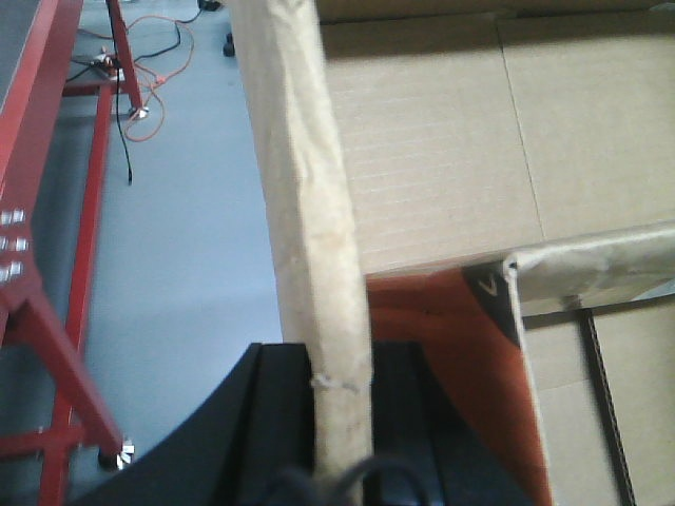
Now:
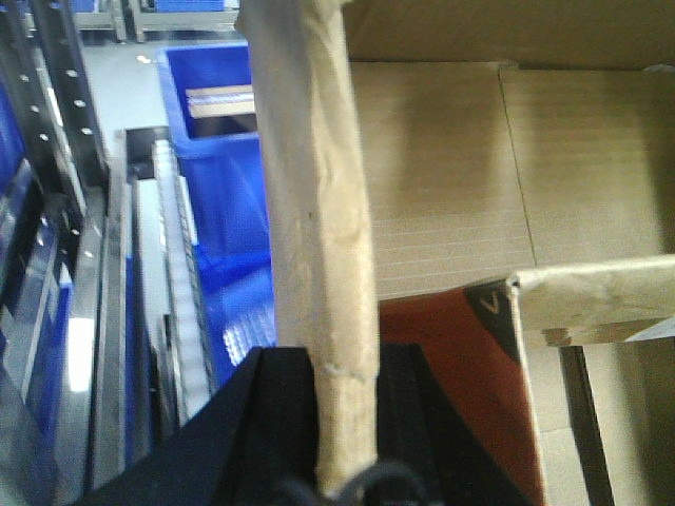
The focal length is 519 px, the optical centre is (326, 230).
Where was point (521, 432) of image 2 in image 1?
[528, 418]
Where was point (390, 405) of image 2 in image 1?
on the gripper
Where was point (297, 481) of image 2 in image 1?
on the gripper
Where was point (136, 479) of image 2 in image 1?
on the gripper
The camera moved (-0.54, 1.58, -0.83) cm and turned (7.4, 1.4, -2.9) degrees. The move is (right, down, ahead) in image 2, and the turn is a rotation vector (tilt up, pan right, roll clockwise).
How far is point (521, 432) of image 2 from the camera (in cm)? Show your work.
In image 1: (528, 418)
Lens distortion: small
With the camera's turn undone = (528, 418) rotated by (-7.4, -1.4, 2.9) degrees = (513, 506)
Disparity in y = 506 − 432 = 74 px
Pixels from centre = 506 − 230 = 276 px
Depth = (focal length × move down − pixels from centre × move ahead) ÷ disparity = (519 × 1.58 − 276 × (-0.83)) ÷ 74 = (820.02 − (-229.08)) ÷ 74 = 1049.1 ÷ 74 = 14.2 cm
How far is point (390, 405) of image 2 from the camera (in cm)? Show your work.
In image 1: it moves with the camera, so can't triangulate
Depth ≈ 8.4 cm
